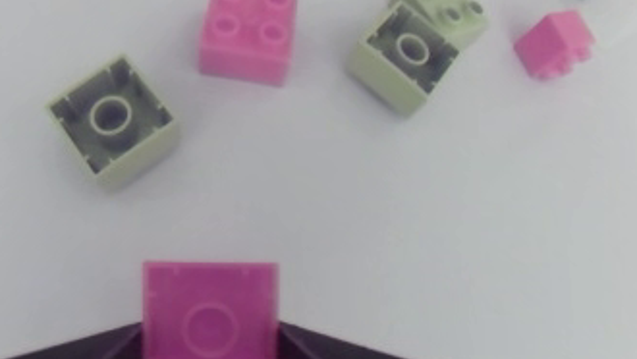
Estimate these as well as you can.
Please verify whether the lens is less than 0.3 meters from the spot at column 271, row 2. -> Yes
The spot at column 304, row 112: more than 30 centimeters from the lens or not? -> No
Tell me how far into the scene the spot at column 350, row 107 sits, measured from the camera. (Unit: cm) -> About 16.7 centimeters.
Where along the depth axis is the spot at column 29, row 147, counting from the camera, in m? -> 0.131 meters, roughly.
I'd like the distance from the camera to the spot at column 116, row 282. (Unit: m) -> It's 0.127 meters away.
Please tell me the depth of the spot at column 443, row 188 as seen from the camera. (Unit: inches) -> 6.6 inches, roughly.
